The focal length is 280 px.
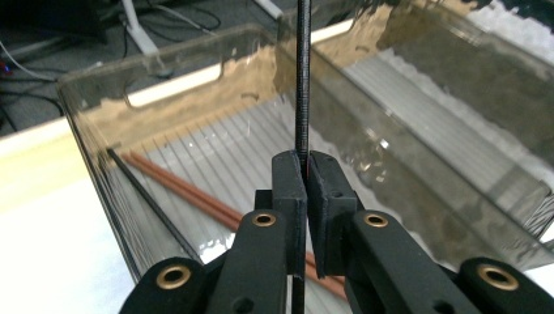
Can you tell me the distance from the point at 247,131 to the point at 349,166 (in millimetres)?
103

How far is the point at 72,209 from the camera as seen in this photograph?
211 millimetres

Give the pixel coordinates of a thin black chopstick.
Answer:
(301, 79)

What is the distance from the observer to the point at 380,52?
1.187 feet

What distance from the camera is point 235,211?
215 mm

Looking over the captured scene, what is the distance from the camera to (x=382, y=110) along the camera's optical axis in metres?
0.197

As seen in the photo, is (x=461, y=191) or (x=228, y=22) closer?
(x=461, y=191)

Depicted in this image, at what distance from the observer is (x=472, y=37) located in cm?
27.1

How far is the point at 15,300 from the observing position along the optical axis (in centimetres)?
17.6

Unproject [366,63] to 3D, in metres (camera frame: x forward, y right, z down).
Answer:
(0.351, 0.111, -0.116)

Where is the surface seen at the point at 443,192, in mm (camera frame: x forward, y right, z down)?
(181, 107, 23)

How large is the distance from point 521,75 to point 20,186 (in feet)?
1.411

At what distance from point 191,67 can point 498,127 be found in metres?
0.309

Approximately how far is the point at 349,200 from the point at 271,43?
0.208 m

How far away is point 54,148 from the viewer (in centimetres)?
24.0

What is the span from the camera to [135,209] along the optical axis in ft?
0.701

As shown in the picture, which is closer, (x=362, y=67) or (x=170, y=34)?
(x=362, y=67)

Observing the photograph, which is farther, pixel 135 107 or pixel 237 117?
pixel 237 117
